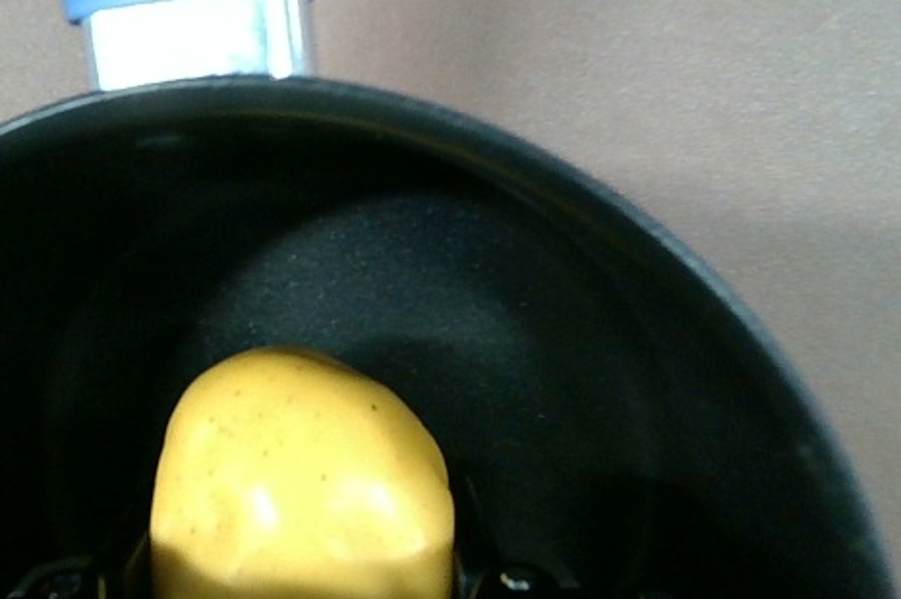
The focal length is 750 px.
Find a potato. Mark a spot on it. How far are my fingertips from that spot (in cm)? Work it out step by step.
Where the fingertips would meet: at (307, 511), depth: about 16.4 cm
Potato: at (302, 514), depth: about 12.1 cm
Ahead = object depth - fingertip depth = 12.1 - 16.4 = -4.3 cm
Right of the fingertips: about 0.2 cm
Down from the fingertips: about -1.5 cm
Straight-line distance = sqrt(ahead^2 + right^2 + down^2) = sqrt((-4.3)^2 + 0.2^2 + (-1.5)^2) = 4.6 cm
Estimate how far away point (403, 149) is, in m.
0.155
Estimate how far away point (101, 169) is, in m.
0.112
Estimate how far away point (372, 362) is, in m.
0.170
